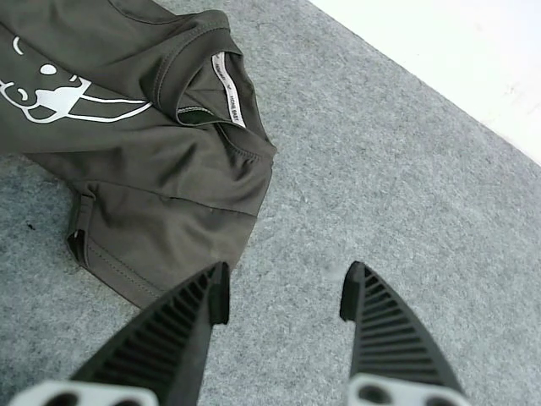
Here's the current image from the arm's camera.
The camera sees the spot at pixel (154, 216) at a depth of 0.277 m.
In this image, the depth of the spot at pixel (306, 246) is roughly 0.346 m.
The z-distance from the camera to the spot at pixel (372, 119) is 0.451 m.
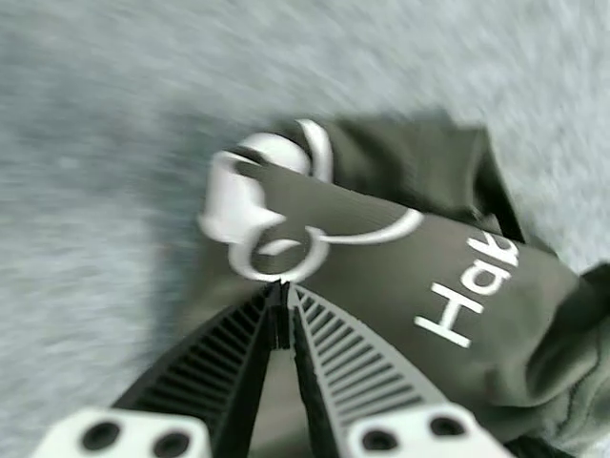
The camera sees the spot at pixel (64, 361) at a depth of 0.181 m.
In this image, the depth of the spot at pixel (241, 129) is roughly 0.167 m.
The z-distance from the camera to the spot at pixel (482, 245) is 0.150 m.
